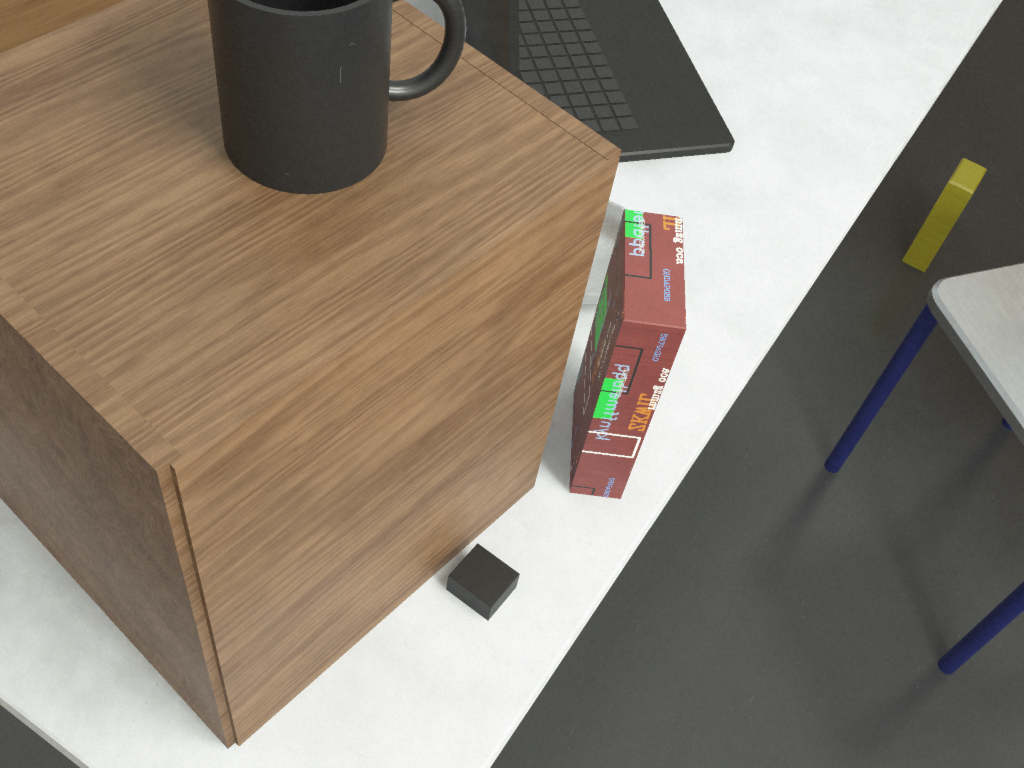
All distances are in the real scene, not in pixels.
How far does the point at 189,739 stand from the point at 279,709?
0.055 meters

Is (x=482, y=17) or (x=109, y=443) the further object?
(x=482, y=17)

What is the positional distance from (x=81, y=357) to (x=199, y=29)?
0.219 m

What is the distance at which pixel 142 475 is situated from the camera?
17.15 inches

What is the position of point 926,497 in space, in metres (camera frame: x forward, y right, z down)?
(1.917, 0.719, 0.197)

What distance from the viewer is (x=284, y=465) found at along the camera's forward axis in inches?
19.10

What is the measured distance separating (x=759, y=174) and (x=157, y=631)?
27.33 inches

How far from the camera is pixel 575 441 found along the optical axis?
807 millimetres

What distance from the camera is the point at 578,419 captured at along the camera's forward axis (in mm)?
806

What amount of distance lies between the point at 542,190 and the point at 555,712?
3.995 ft

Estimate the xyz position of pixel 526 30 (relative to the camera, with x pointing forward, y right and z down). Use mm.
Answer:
(1110, 15, -355)

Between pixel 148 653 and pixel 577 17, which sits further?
pixel 577 17

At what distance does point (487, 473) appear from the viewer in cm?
70.5

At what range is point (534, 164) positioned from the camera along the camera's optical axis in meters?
0.544

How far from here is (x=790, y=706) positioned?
1.657m

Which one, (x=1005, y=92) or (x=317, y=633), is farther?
(x=1005, y=92)

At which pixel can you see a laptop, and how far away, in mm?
[605,70], 1087 mm

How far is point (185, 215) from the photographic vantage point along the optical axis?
0.496 metres
